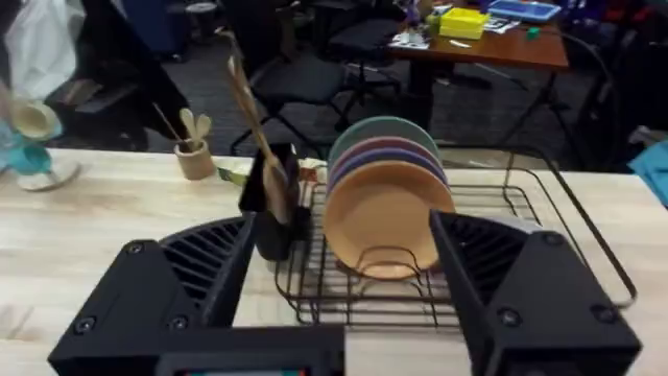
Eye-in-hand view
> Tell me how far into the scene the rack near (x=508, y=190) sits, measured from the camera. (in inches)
Around 26.9 in
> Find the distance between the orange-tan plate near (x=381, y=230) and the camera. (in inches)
Around 20.9 in
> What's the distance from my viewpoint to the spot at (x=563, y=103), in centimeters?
Around 279.1 cm
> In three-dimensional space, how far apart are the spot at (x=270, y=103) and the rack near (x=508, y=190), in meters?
Around 1.597 m
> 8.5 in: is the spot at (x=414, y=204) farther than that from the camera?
Yes
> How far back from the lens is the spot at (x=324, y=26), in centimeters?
Around 230.3 cm
